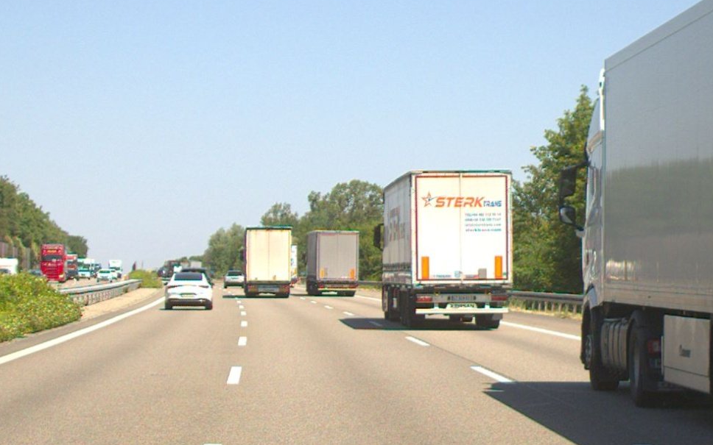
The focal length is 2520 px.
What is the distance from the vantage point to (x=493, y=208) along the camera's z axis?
62.9 metres

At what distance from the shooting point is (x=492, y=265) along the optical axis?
62.9 m

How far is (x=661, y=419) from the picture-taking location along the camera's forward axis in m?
26.1

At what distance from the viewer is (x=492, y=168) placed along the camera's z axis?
6285 cm

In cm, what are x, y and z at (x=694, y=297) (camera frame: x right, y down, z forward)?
(335, 74, 2499)

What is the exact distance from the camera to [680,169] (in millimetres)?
26121

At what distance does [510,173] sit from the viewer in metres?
63.1

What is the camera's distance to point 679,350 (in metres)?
26.3

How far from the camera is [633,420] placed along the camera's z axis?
25823 millimetres

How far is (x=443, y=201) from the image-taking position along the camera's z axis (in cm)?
6263
